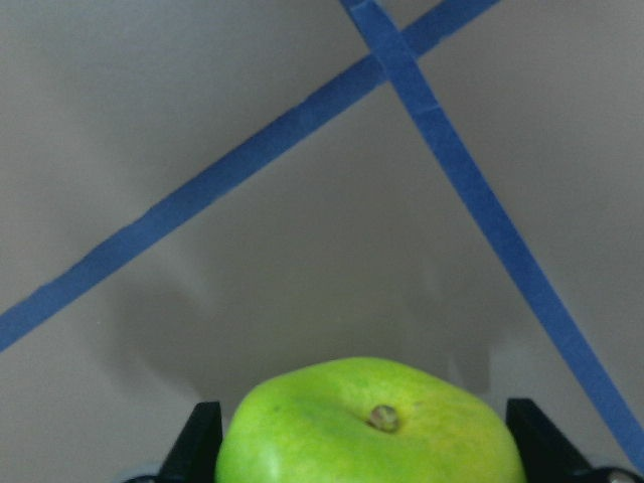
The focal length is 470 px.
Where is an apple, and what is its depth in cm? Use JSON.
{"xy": [354, 420], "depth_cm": 12.4}
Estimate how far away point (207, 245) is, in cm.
15.2
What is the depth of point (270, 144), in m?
0.148
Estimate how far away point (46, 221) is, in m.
0.149
